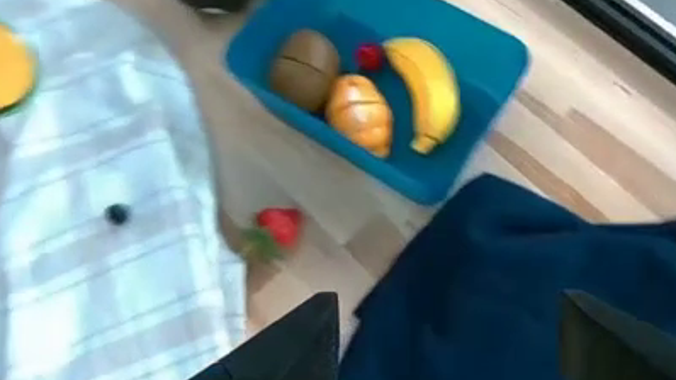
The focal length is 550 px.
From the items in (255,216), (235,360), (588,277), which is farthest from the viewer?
(255,216)

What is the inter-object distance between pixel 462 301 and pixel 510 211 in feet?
0.232

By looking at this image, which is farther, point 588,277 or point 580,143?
point 580,143

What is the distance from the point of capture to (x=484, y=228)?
364 millimetres

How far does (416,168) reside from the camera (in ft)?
1.374

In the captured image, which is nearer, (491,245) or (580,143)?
(491,245)

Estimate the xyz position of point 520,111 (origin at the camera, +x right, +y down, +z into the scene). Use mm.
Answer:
(144, -62, 425)

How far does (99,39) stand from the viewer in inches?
18.69

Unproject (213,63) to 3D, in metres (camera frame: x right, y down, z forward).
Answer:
(-0.101, -0.104, 0.478)

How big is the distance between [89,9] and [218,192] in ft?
0.611

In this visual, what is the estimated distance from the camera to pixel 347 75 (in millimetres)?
452

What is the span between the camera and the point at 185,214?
1.325 feet

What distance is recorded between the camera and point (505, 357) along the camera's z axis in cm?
35.5

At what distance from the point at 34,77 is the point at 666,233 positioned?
365 millimetres

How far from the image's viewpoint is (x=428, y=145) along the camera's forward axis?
409 mm

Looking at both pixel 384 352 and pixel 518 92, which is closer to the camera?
pixel 384 352

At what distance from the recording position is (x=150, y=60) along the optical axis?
46.7cm

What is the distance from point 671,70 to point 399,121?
0.217 m

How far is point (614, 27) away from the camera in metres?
0.430

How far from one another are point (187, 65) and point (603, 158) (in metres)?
0.343

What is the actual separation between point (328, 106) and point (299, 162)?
5.0 centimetres

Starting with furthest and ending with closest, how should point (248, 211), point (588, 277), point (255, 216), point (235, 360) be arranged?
point (248, 211)
point (255, 216)
point (588, 277)
point (235, 360)

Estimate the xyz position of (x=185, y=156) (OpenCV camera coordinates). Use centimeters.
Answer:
(-11.2, -2.4, 43.1)
